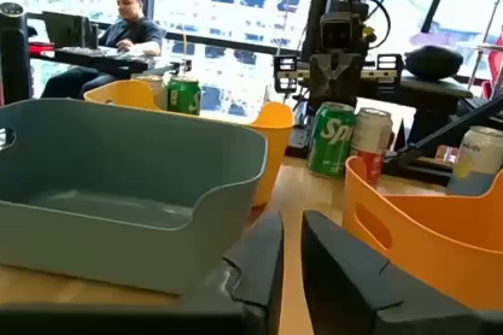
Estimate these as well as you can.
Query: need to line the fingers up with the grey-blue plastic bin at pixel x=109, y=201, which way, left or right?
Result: left
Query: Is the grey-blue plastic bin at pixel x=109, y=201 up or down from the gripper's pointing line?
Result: Down
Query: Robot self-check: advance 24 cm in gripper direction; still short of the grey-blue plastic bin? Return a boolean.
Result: True
